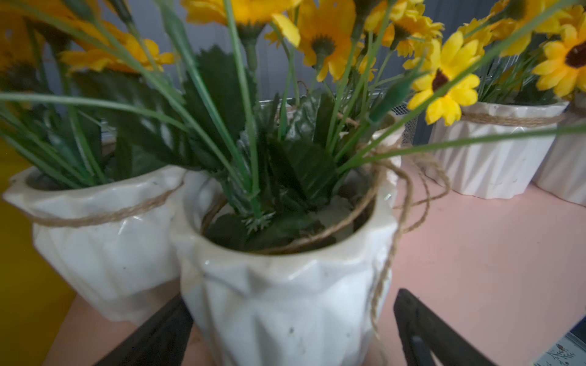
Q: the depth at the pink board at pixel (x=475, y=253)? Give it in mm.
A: 147
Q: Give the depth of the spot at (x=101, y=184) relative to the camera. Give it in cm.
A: 9.4
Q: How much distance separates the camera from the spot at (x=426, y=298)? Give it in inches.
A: 4.8
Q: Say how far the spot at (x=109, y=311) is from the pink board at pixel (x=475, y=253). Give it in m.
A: 0.231
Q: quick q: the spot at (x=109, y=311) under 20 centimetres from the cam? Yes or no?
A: yes
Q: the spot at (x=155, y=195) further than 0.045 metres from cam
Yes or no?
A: yes
